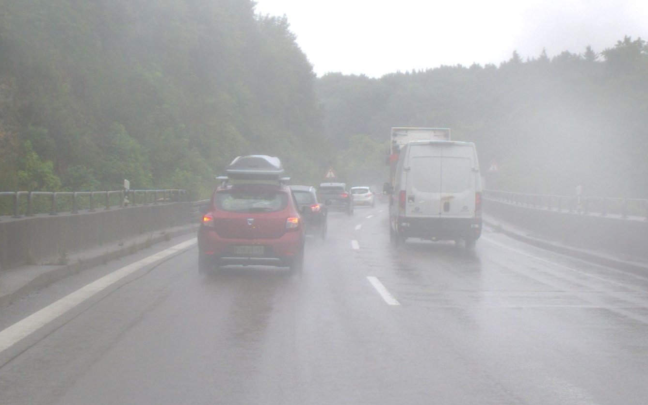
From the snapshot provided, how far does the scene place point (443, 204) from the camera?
3809 centimetres

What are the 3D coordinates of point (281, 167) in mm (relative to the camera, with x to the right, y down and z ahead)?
(-677, -555, 26086)

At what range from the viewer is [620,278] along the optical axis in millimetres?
20308

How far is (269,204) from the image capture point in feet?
85.5

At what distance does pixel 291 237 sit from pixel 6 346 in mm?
8740

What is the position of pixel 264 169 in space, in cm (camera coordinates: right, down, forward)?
(-93, -51, 2606)

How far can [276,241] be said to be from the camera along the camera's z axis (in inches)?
1017

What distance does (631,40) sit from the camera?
20.2 meters

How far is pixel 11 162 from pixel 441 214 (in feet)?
57.6

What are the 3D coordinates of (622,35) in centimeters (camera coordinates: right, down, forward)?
(360, -200, 2014)

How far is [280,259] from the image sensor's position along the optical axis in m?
26.0

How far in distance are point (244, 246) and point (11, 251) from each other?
321 inches

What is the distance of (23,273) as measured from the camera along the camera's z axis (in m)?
18.0

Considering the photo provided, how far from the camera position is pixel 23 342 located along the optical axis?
15531mm

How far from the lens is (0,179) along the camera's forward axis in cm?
2196

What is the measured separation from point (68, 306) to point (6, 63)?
332cm
